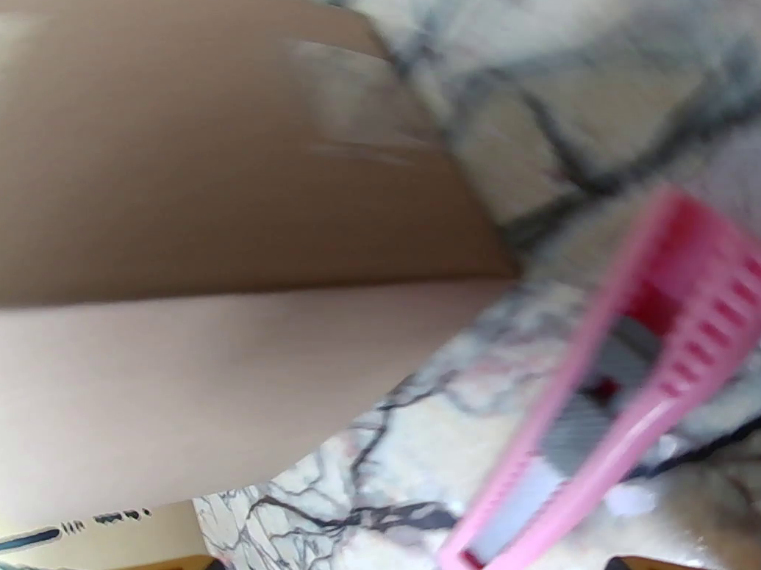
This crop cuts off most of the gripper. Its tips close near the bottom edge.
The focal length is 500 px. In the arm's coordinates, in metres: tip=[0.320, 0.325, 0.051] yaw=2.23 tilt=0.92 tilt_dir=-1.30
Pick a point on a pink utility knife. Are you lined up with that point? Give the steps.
Pink utility knife: pixel (620, 380)
Going straight down, the gripper lands at: (522, 500)
Offset right in the image ≈ 0.019 m
Offset up in the image ≈ 0.032 m
Image right, in the arm's axes = (cos(yaw), sin(yaw)) = (cos(2.23), sin(2.23)) = (-0.612, 0.790)
Image up, in the arm's axes = (-sin(yaw), cos(yaw)) = (-0.790, -0.612)
Move = offset right × image right + offset up × image up = 0.019 × (-0.612, 0.790) + 0.032 × (-0.790, -0.612) = (-0.037, -0.005) m
New position = tip + move = (0.320, 0.325) + (-0.037, -0.005) = (0.283, 0.320) m
Distance to move = √((-0.037)² + (-0.005)²) = 0.037 m
Lined up (within 0.02 m)? 0.037 ≥ 0.02, so no
